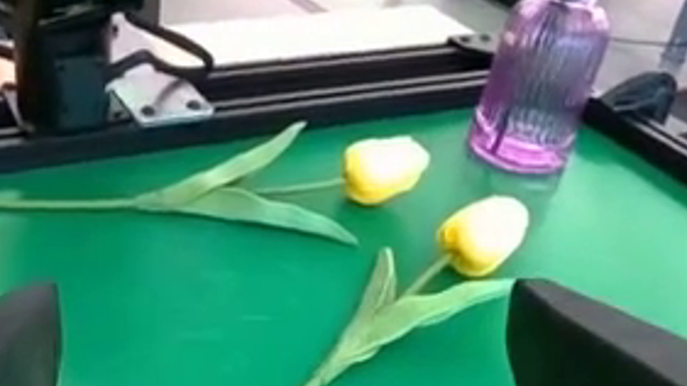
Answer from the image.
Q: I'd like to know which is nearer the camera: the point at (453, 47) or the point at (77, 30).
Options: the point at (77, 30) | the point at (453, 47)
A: the point at (77, 30)
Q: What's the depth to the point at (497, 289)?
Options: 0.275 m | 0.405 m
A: 0.405 m
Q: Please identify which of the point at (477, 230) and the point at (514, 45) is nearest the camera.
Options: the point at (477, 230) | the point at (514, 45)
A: the point at (477, 230)
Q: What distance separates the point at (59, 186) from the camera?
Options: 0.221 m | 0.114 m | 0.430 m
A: 0.430 m
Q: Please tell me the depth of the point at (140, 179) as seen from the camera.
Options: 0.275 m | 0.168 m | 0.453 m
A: 0.453 m
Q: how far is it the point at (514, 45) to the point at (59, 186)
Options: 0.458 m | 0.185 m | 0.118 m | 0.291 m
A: 0.291 m
